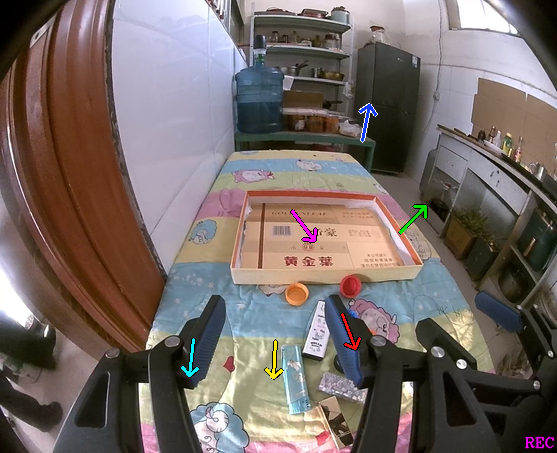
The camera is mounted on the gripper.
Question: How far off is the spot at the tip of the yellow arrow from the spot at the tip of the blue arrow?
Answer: Best guess: 222.4 centimetres.

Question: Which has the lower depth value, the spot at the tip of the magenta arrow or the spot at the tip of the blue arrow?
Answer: Going with the spot at the tip of the magenta arrow.

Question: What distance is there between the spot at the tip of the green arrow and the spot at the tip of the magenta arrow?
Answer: About 153.4 centimetres apart.

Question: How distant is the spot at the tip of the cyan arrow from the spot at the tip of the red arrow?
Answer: 6.3 centimetres

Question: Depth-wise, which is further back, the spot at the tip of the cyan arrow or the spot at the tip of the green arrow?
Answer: The spot at the tip of the green arrow sits farther back.

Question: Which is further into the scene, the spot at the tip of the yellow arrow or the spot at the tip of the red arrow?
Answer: The spot at the tip of the yellow arrow, it's more distant.

